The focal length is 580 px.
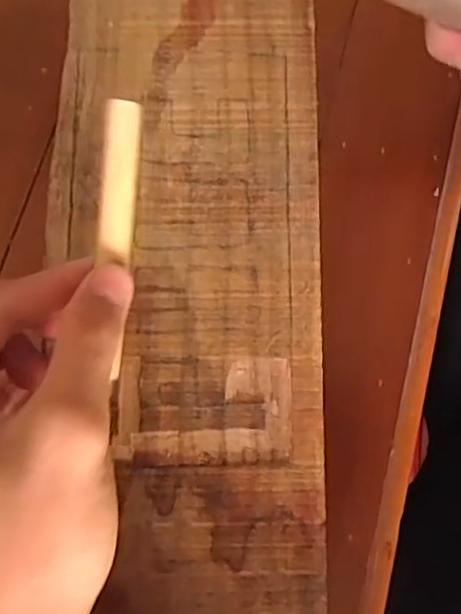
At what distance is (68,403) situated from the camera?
16.5 centimetres

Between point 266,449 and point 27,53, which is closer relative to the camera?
point 266,449

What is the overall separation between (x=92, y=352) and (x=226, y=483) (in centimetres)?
7.5

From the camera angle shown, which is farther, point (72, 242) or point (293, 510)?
point (72, 242)

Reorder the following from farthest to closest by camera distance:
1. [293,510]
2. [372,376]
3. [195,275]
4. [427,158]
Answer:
[427,158]
[372,376]
[195,275]
[293,510]

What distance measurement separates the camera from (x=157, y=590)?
0.206 m

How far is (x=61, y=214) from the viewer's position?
24.7 cm

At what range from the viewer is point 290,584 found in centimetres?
20.5

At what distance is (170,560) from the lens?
0.683 feet

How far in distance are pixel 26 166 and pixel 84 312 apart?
0.469 ft

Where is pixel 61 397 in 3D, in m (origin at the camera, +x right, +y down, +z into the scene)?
(-0.048, 0.026, 0.166)

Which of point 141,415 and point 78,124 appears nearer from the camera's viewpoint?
point 141,415

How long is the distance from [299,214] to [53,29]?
17.6 cm

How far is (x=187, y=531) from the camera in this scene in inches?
8.31

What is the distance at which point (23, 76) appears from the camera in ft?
1.023

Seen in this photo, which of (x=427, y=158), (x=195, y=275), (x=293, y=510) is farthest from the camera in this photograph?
(x=427, y=158)

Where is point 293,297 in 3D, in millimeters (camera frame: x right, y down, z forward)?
(26, -4, 233)

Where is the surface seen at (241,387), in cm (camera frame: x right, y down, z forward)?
(0.4, 3.2, 22.6)

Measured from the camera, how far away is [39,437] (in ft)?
0.522

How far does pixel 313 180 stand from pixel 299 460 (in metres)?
0.116

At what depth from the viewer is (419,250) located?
280 mm

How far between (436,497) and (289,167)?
0.743 ft

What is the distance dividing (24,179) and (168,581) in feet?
0.667
